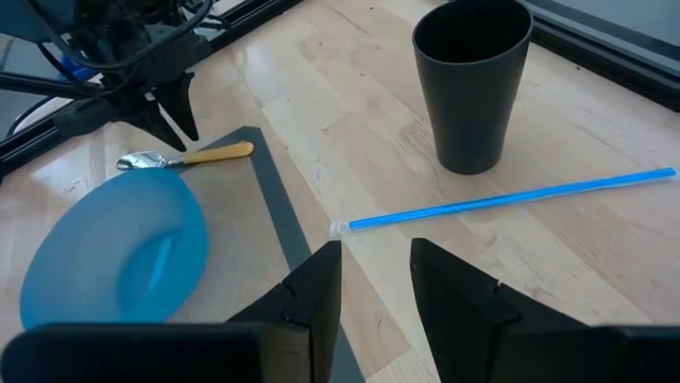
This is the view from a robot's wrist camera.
<question>How much reach is still needed along the approach axis to get level with the blue bowl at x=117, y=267 in inches? Just the number.</question>
<answer>8.6</answer>
<question>Give the end-effector-frame move to the black plastic cup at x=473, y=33, all three parts. Use inches.</question>
<answer>3.6 to the right, 3.1 up and 7.7 forward</answer>
<question>In the gripper's frame, where vertically is the blue bowl compared with the gripper's line of pointing in inches?</question>
<answer>5.8 down</answer>
<question>how far is the blue straw in front of gripper along the direction its pointing
Use inches. Just the number.</question>
<answer>6.1</answer>
<question>For alignment with the blue straw, is a left correction of the hand required? Reply YES or NO.</question>
<answer>NO</answer>
